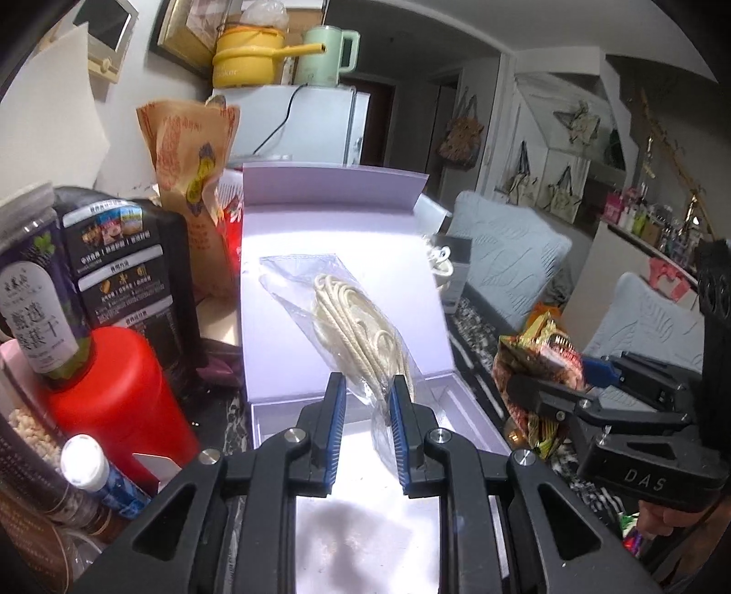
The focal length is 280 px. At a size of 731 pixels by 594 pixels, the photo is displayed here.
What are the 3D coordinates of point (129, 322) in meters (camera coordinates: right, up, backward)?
(-0.206, -0.012, -0.183)

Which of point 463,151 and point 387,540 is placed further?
point 463,151

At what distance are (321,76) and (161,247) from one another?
824mm

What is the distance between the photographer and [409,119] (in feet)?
9.43

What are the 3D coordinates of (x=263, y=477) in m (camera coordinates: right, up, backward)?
(-0.026, -0.043, -0.059)

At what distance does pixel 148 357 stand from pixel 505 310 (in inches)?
28.14

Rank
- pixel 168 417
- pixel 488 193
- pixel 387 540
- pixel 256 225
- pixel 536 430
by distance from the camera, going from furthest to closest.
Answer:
1. pixel 488 193
2. pixel 256 225
3. pixel 387 540
4. pixel 168 417
5. pixel 536 430

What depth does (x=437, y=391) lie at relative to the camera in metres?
0.31

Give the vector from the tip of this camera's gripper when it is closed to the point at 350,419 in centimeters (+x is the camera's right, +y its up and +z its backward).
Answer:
(-1.4, -8.5, -15.8)

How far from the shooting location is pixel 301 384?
25.1 centimetres

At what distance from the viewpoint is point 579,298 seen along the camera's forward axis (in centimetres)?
134.9

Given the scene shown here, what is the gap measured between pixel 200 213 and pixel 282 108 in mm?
713

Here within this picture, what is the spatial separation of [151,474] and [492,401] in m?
0.40

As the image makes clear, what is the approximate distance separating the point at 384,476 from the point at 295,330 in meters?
0.17

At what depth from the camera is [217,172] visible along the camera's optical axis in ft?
0.61

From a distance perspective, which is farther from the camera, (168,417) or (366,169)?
(366,169)

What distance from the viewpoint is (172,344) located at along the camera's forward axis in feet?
0.75

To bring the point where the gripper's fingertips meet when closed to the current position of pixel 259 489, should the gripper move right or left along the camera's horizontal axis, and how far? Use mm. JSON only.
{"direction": "left", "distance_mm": 26}

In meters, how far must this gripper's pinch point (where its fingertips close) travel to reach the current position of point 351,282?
0.06

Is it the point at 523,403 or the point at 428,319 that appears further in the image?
the point at 428,319

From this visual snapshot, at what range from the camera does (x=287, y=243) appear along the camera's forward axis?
0.964ft

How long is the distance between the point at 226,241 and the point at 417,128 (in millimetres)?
3364

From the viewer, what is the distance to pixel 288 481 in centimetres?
6.3

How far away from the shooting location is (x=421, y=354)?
0.976 ft

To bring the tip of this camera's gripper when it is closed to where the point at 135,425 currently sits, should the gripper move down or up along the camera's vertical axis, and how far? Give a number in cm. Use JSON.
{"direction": "down", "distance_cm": 3.6}

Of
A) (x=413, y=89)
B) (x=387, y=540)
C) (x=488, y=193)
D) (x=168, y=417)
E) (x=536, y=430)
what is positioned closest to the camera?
(x=536, y=430)

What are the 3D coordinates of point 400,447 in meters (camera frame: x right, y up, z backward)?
(0.011, -0.042, -0.078)
